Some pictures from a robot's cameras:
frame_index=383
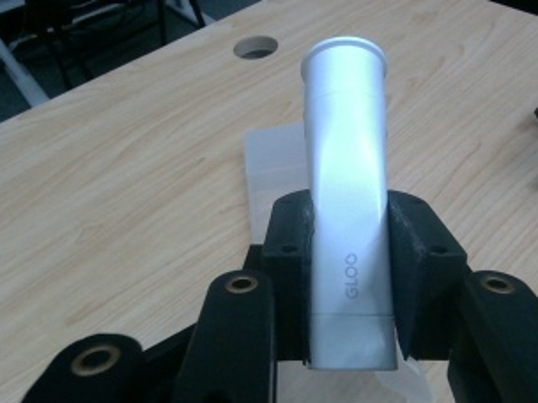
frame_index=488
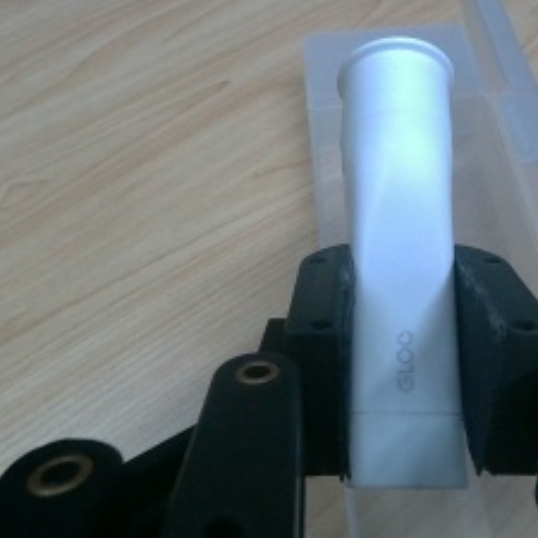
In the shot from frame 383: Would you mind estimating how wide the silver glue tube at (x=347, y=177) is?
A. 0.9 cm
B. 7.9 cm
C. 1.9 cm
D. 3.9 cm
C
